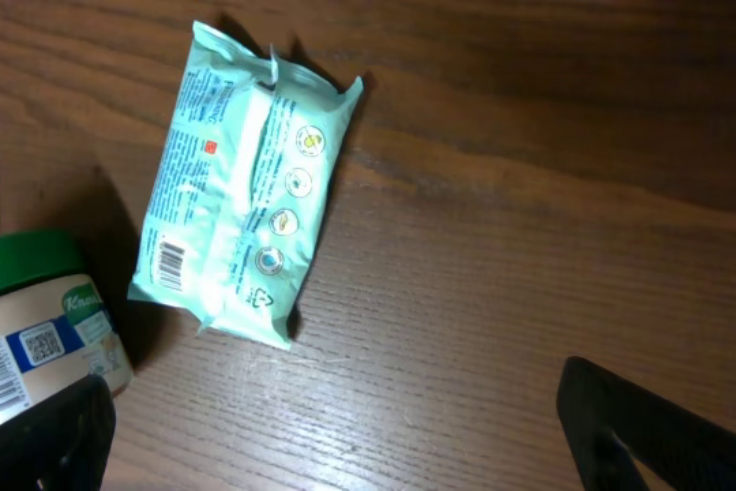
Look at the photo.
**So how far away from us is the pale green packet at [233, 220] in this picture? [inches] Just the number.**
8

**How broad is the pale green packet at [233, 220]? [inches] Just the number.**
3

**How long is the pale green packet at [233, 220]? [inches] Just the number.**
5

